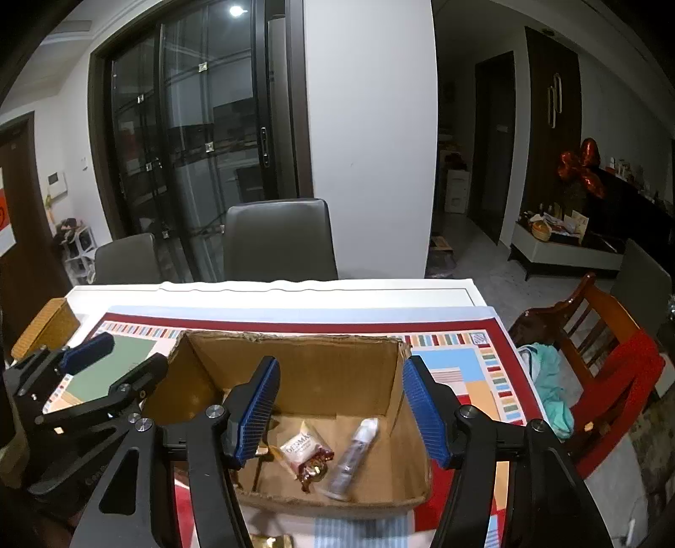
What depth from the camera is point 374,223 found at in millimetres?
1289

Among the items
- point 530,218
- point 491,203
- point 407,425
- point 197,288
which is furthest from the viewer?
point 491,203

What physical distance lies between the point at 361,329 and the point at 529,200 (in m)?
2.286

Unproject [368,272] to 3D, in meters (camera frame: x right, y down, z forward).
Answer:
(0.155, -0.103, 1.455)

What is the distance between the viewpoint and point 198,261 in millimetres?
1624

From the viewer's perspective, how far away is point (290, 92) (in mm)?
931

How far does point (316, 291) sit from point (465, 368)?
343 millimetres

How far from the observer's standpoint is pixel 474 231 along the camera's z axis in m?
2.676

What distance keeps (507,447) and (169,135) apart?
5.885 ft

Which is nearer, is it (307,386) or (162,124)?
(307,386)

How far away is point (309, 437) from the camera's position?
26.4cm

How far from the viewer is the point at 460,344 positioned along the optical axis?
41.5cm

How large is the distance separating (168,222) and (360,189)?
1326 millimetres

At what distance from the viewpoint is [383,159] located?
1.099 m

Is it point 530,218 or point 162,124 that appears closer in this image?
point 162,124

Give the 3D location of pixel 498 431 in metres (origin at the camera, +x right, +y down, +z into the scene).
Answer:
(0.054, 0.049, 0.068)

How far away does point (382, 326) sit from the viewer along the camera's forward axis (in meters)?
0.465

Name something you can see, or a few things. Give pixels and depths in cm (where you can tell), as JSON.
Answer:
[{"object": "gold snack packet", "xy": [270, 540]}, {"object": "blurred grey tube", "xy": [355, 455], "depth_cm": 25.2}, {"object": "open cardboard box", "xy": [304, 371], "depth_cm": 26.1}, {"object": "wooden chair", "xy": [612, 366]}]
